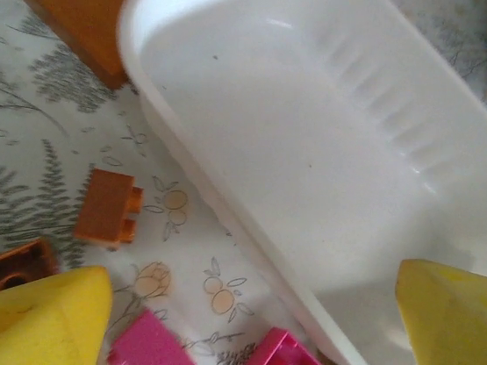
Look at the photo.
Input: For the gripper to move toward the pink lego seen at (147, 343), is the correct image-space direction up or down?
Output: down
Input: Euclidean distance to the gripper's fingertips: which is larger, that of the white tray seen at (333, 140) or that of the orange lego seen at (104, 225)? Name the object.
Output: white tray
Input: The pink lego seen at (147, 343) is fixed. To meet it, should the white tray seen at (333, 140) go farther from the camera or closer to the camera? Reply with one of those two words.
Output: closer
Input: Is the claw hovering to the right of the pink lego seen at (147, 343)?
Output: Yes
